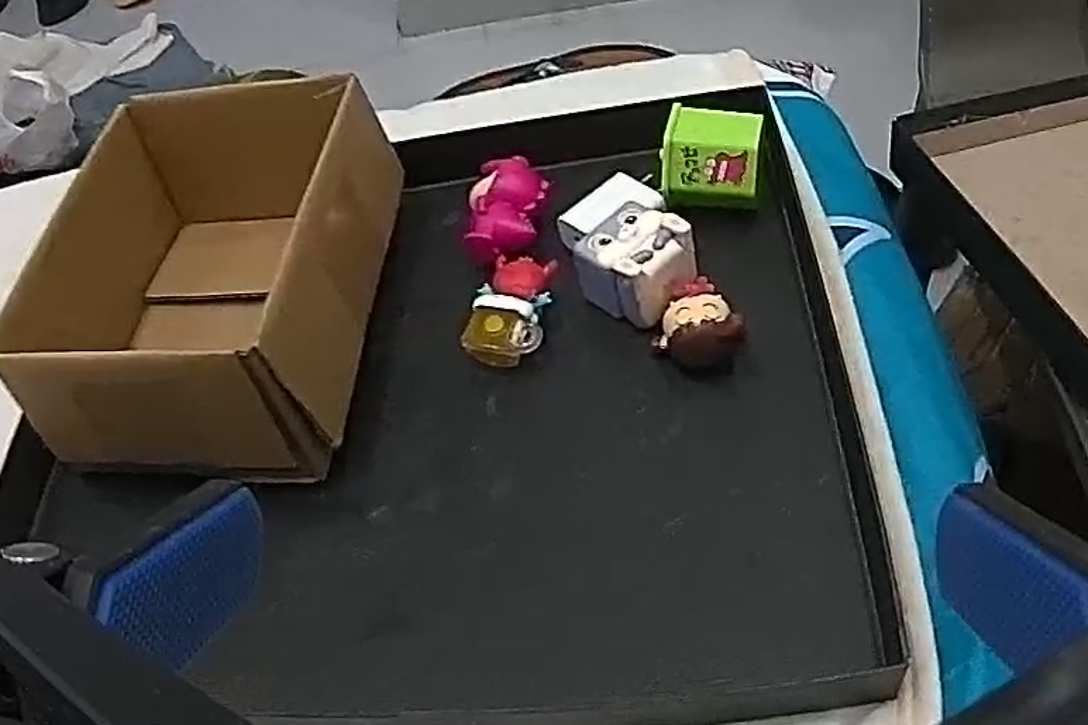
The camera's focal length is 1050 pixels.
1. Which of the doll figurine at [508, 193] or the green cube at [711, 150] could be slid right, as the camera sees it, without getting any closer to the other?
The green cube.
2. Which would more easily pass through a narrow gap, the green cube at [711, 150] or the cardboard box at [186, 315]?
The green cube.
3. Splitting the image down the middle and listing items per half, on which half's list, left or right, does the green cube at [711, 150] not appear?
Left.
